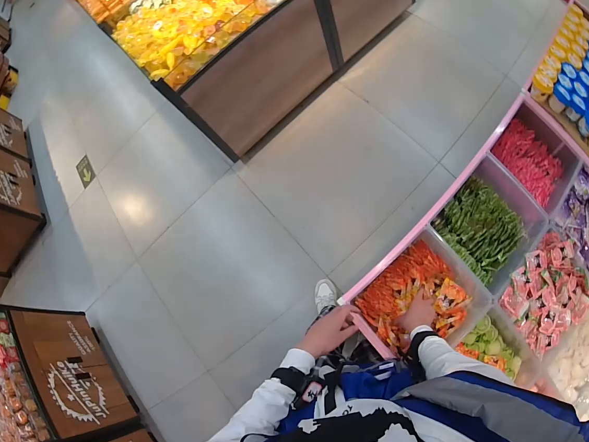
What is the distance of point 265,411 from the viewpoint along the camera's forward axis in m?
0.432

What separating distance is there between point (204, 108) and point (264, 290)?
2.890 ft

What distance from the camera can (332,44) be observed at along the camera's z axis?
1433mm

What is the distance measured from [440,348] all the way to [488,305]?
222 millimetres

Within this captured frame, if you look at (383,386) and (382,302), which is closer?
(383,386)

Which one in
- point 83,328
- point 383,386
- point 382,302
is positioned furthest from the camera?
point 83,328

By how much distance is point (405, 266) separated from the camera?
0.747m

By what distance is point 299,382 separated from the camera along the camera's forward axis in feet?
1.620

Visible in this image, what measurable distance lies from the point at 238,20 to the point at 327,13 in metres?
0.445

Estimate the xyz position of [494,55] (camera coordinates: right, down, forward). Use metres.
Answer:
(1.269, -0.952, 1.484)

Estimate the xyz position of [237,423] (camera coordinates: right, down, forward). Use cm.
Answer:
(-7.3, 30.9, 41.1)

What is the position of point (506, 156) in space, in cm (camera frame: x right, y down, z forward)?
(61.2, -16.5, 75.4)

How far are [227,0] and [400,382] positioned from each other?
4.570 ft

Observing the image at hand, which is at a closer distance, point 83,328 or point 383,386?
point 383,386

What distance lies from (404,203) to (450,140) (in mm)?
428

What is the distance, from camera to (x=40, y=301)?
184.6cm

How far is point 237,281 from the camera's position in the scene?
1578 millimetres

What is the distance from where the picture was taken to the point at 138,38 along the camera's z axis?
117.6 centimetres

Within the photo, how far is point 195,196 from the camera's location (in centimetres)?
179.5

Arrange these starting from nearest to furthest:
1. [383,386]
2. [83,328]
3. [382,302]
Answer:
[383,386], [382,302], [83,328]

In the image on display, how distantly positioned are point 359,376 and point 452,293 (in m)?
0.379

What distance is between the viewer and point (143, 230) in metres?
1.834
